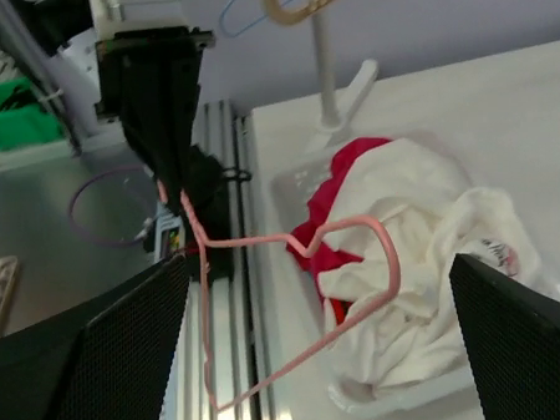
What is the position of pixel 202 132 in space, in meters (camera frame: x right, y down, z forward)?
(-0.142, -0.143, 0.911)

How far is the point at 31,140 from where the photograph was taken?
0.994m

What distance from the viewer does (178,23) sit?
319 millimetres

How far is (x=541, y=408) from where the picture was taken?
82 mm

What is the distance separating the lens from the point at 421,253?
1.705 feet

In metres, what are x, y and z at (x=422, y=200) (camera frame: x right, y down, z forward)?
(0.150, -0.010, 0.503)

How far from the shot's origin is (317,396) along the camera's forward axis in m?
0.560

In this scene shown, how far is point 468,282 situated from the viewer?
12.4 centimetres

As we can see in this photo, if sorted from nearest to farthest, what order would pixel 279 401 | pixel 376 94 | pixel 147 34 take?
pixel 147 34 → pixel 279 401 → pixel 376 94

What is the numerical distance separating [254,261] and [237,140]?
0.926 ft

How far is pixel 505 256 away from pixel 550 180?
290 mm

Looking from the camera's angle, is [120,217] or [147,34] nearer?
[147,34]

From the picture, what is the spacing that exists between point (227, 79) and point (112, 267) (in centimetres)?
40.3

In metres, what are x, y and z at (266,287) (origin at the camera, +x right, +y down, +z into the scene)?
(-0.017, 0.105, 0.672)

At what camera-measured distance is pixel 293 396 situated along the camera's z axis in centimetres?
56.7

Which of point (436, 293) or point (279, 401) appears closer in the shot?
point (436, 293)

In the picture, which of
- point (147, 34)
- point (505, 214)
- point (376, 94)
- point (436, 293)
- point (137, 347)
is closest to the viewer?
point (137, 347)

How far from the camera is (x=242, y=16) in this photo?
2.716 feet

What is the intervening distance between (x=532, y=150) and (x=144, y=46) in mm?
624

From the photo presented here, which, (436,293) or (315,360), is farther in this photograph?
(315,360)

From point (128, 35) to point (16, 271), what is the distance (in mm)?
593

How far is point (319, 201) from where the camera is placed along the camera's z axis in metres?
0.581

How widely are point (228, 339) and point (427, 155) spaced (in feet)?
1.107
